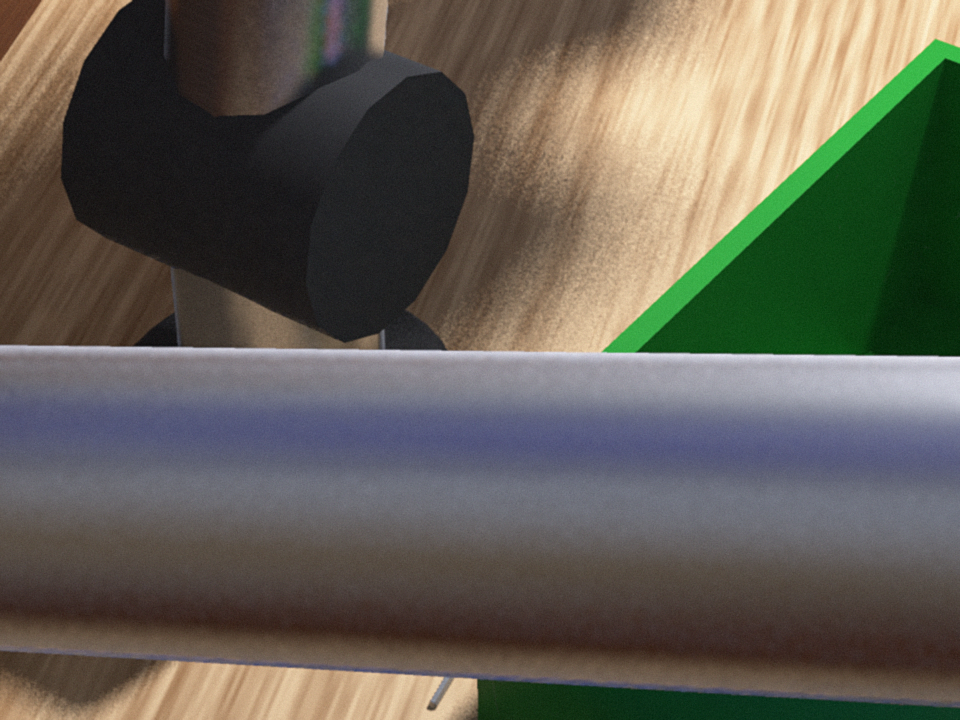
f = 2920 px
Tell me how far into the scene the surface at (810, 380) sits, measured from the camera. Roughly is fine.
Roughly 48 cm.
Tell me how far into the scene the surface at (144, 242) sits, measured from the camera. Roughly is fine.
Roughly 102 cm.
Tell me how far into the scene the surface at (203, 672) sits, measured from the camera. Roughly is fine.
Roughly 103 cm.
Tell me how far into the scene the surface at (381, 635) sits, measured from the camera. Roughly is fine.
Roughly 50 cm.
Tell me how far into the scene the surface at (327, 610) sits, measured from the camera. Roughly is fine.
Roughly 50 cm.
